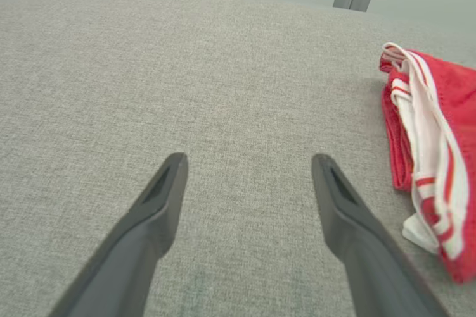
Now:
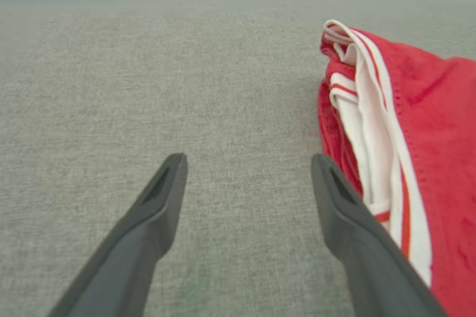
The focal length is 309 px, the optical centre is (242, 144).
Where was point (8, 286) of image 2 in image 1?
[219, 158]
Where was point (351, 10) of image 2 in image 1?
[461, 37]
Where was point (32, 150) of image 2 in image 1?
[223, 86]
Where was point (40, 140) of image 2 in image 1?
[227, 80]
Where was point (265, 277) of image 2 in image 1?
[386, 194]
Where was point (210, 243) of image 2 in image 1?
[348, 166]
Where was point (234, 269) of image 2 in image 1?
[365, 185]
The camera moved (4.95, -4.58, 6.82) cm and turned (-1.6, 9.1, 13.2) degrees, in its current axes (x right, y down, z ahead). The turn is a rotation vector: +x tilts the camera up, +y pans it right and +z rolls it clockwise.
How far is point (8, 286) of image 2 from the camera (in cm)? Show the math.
In image 1: (219, 158)
Lens distortion: too large to triangulate
Depth by eye: about 11.4 cm
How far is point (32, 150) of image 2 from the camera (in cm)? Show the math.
In image 1: (223, 86)
Lens distortion: small
With the camera's turn undone = (223, 86) rotated by (1.6, -9.1, -13.2) degrees = (159, 87)
Parallax in x = 159 - 32 = 127 px
Pixels from centre = 159 - 242 = -83 px
Depth = (focal length * move right - pixels from centre * move ahead) / parallax = (309 * 4.95 - (-83) * 6.82) / 127 = (1529.55 - (-566.06)) / 127 = 2095.61 / 127 = 16.5 cm
